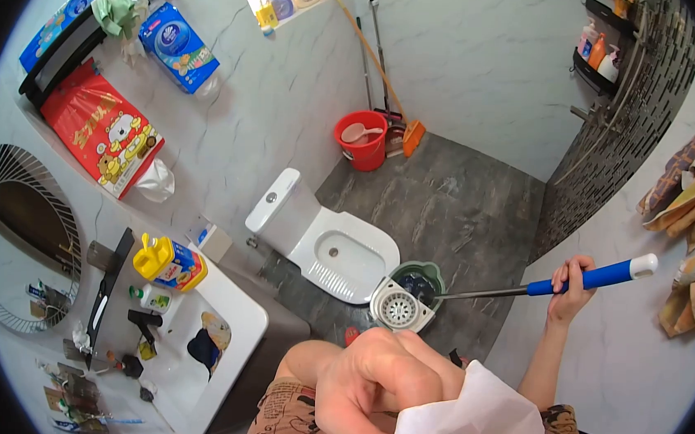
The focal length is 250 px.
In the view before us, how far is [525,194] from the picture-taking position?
138.4 cm

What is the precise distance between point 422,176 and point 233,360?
1500 mm

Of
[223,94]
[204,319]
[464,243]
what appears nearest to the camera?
[204,319]

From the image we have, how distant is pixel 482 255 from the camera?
1.328 metres

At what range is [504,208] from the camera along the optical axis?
1412mm

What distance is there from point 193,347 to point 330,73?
1530 millimetres

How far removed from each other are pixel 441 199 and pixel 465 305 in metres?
0.687

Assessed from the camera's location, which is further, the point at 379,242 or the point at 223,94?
the point at 379,242

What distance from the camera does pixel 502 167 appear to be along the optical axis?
1.511 m

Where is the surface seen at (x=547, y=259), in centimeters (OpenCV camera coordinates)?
(97.1, 21.8, 93.8)

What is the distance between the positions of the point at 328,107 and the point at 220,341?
1364mm

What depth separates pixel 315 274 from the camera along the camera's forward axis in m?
1.401

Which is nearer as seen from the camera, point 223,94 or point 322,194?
point 223,94

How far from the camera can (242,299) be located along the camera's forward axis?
0.698 metres

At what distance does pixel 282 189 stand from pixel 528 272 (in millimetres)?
1410

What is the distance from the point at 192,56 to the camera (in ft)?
1.951

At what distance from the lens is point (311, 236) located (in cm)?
142.7

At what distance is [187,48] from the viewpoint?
562mm

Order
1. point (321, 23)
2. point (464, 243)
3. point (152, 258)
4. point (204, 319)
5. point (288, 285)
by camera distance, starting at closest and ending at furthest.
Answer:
point (152, 258) → point (204, 319) → point (321, 23) → point (464, 243) → point (288, 285)

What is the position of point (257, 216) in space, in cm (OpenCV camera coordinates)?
(-43.9, 0.0, 118.2)

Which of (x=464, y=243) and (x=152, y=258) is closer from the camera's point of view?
(x=152, y=258)

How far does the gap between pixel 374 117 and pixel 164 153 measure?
1222mm

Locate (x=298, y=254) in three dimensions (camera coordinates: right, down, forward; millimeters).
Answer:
(-282, 214, 1420)
